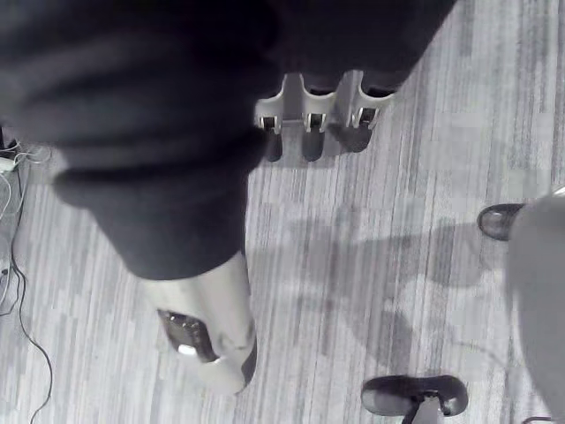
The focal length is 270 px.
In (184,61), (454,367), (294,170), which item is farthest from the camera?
(294,170)

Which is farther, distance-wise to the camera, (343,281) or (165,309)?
(343,281)

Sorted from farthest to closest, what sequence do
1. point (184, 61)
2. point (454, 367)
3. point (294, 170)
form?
point (294, 170) → point (454, 367) → point (184, 61)

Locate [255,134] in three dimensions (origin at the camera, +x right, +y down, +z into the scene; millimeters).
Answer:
(-6, -25, 77)

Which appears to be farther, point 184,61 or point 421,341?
point 421,341

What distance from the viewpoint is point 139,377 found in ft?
2.431

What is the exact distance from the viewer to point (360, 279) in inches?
23.64

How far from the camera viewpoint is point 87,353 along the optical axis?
0.819 meters

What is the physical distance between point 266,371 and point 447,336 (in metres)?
0.412

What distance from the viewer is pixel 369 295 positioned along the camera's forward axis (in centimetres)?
59.0

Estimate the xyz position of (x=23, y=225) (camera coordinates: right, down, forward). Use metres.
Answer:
(-0.957, 0.016, 1.009)

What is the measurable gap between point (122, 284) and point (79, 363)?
0.980ft

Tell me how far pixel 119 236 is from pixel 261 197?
665 millimetres

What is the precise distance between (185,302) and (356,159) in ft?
2.077

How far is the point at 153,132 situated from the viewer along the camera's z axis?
2.31 inches

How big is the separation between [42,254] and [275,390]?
0.925 m

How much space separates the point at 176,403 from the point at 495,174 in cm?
90.8

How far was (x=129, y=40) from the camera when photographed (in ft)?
0.258

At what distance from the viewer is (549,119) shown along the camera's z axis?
0.504m

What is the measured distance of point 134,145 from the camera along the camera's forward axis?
6.6 centimetres

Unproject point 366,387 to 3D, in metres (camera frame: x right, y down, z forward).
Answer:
(0.196, 0.352, 0.565)

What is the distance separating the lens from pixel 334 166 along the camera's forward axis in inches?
25.86
